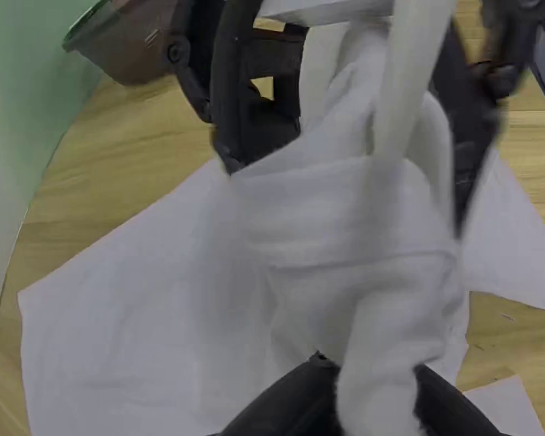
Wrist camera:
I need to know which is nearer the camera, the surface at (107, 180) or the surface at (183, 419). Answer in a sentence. From the camera's viewpoint, the closer of the surface at (107, 180) and the surface at (183, 419) is the surface at (183, 419).
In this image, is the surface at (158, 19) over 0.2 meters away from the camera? Yes.
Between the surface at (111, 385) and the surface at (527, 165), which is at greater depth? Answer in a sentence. Given the surface at (111, 385) and the surface at (527, 165), the farther one from the lens is the surface at (111, 385).
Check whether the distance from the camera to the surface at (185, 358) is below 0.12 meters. No.
